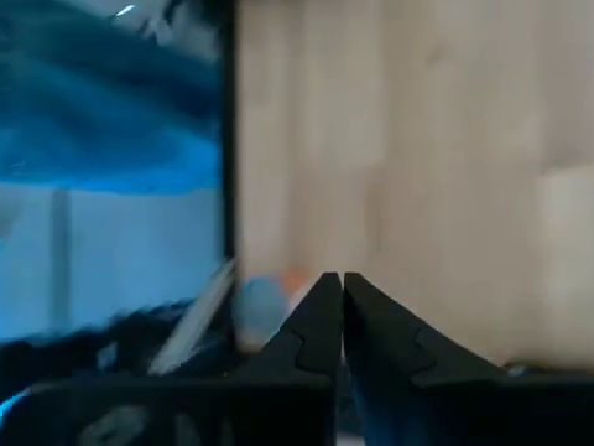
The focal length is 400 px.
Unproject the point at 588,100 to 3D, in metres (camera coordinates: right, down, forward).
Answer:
(0.250, -0.104, 0.333)

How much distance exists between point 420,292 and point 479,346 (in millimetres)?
72

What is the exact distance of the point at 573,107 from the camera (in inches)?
13.34

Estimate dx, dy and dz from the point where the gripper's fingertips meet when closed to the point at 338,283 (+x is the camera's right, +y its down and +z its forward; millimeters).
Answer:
(-4, -4, -14)

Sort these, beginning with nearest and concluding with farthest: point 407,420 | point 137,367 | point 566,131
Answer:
point 407,420, point 566,131, point 137,367

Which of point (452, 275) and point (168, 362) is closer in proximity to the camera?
point (452, 275)

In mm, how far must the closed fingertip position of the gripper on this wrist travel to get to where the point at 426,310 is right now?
321

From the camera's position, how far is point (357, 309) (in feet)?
0.287

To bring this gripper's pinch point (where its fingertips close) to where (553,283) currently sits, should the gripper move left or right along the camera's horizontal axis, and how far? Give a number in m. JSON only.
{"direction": "right", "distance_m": 0.212}

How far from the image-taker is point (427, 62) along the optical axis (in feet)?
1.319

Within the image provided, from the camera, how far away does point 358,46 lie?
44.0 cm

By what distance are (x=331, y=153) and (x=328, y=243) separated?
0.102m

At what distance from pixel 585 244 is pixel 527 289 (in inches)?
2.38

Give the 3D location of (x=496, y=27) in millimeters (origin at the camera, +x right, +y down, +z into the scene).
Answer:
(189, -184, 370)

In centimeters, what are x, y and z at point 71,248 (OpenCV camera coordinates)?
(-96.2, 10.8, 173.6)

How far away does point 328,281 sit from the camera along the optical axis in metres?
0.096

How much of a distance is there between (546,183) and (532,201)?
0.061 ft

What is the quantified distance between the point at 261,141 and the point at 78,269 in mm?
1535

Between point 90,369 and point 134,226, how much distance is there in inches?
40.20

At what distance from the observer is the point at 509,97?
1.196ft

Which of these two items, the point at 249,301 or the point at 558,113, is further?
the point at 249,301

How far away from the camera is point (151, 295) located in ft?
4.839

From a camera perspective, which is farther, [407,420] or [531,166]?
[531,166]

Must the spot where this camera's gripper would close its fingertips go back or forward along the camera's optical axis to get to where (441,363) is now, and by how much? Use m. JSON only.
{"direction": "back", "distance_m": 0.049}

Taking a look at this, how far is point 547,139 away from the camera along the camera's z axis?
0.349m

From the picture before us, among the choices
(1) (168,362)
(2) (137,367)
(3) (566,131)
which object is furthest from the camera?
(2) (137,367)

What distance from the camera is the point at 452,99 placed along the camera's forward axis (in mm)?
390
